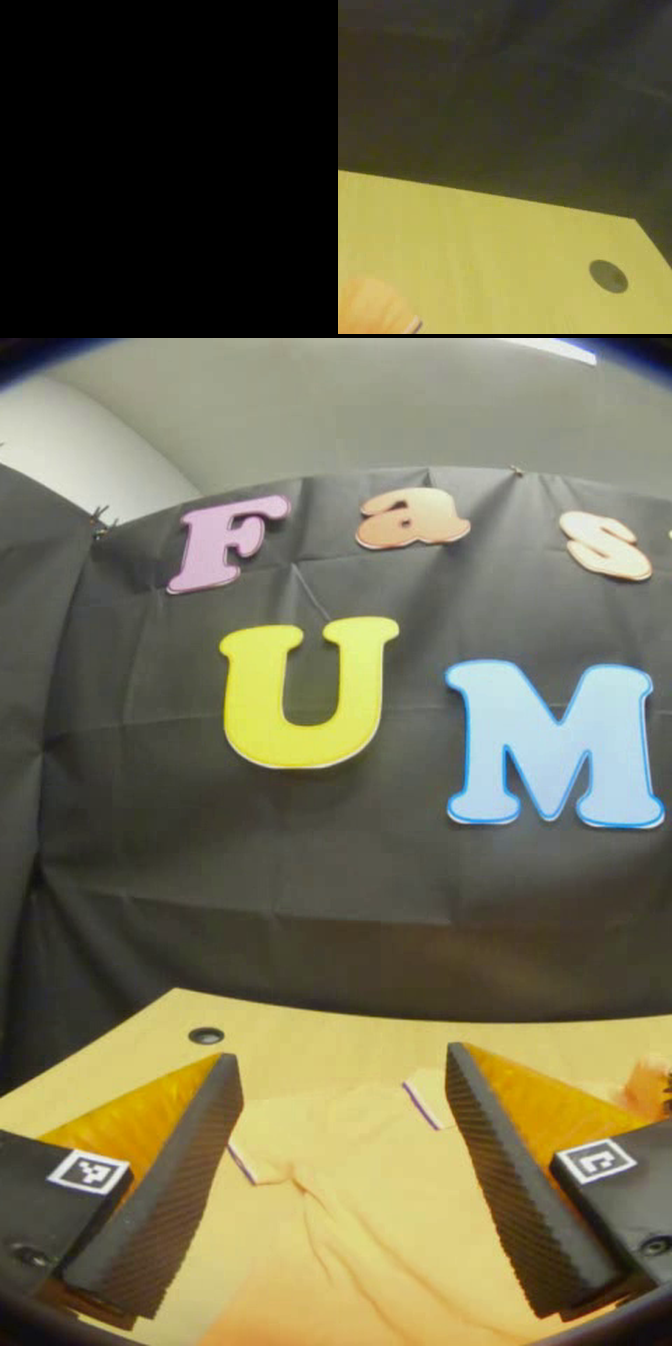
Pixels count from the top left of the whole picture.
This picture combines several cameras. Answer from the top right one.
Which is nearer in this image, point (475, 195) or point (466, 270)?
point (466, 270)

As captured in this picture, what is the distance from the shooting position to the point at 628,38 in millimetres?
444

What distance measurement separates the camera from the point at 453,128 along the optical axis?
1.418 ft

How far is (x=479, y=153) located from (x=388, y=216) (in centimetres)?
15.6

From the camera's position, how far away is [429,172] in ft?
1.477

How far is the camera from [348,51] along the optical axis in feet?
1.159

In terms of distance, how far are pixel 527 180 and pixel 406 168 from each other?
0.164 metres

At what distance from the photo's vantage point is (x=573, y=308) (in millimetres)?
321

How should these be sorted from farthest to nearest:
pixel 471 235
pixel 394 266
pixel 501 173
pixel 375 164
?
pixel 501 173, pixel 375 164, pixel 471 235, pixel 394 266

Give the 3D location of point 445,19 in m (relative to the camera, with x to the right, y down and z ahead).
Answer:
(-0.051, -0.186, 0.372)

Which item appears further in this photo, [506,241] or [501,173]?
[501,173]

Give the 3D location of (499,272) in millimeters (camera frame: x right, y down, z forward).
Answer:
(-1, 112, 333)

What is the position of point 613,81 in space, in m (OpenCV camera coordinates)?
(0.156, -0.128, 0.465)

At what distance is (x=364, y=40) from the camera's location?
354mm

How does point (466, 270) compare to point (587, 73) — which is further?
point (587, 73)

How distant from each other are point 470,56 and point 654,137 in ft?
1.011

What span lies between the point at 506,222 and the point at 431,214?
0.299 ft

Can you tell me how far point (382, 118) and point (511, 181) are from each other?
0.637 ft

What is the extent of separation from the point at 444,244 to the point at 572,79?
0.279m

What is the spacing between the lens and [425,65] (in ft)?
1.275

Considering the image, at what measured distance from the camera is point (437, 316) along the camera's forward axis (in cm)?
25.5

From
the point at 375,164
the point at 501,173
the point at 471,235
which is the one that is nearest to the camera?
the point at 471,235

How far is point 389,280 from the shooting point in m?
0.272
